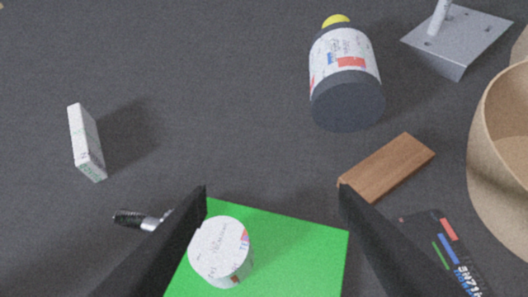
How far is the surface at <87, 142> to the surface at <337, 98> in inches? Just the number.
8.3
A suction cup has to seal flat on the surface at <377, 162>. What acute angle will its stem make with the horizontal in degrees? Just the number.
90
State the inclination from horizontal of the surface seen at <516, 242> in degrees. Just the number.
69
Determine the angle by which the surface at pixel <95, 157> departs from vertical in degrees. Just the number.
0
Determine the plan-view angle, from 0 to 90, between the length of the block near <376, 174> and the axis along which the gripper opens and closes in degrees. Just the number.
34
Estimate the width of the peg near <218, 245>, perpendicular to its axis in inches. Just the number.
1.4
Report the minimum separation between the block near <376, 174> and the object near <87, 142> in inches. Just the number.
7.7
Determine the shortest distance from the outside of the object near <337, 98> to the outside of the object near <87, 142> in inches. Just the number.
7.2
